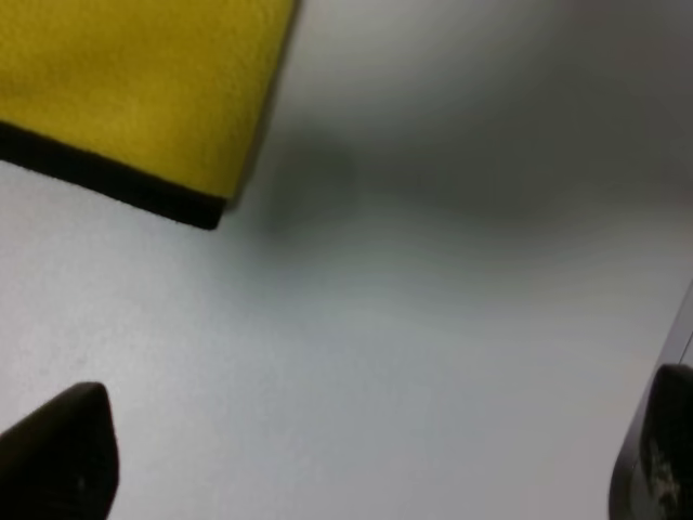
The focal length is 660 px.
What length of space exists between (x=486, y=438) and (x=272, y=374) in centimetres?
7.1

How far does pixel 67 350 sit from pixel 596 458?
0.544 feet

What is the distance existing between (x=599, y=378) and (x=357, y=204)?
0.09 m

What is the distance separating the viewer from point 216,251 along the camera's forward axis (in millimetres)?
191

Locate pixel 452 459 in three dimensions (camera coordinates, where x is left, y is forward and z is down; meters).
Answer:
(-0.034, 0.208, 0.064)

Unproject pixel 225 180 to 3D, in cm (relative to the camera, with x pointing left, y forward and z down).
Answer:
(3.4, 18.8, -2.2)

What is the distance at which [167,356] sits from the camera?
0.20 metres

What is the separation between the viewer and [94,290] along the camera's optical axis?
0.19 meters

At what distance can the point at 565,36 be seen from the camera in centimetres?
18.8

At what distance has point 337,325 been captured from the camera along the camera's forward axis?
0.649ft

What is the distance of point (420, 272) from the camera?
19.7cm

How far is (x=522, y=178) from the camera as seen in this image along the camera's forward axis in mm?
195

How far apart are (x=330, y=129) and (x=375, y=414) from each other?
87 millimetres

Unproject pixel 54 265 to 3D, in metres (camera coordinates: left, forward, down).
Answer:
(0.082, 0.188, 0.003)

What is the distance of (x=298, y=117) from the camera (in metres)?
0.19

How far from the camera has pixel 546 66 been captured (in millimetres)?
189

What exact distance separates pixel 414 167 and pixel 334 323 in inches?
2.05

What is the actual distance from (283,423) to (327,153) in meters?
0.08
